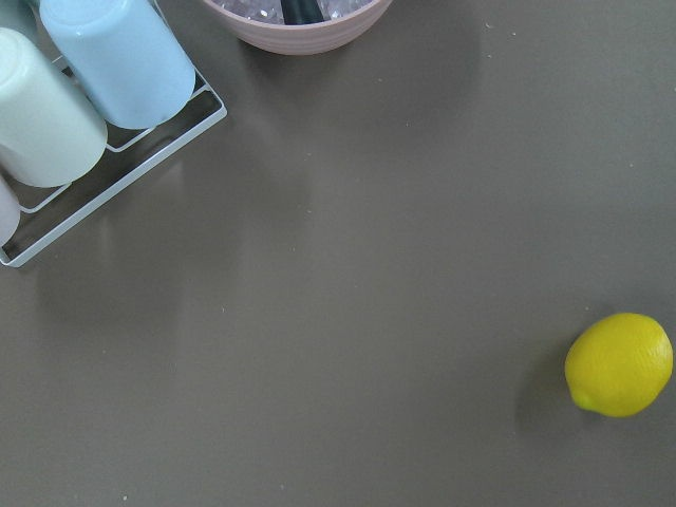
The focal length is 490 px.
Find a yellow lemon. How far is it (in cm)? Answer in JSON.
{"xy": [620, 361], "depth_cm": 36.5}
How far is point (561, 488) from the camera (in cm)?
39.2
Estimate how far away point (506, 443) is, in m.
0.40
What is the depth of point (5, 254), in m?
0.41
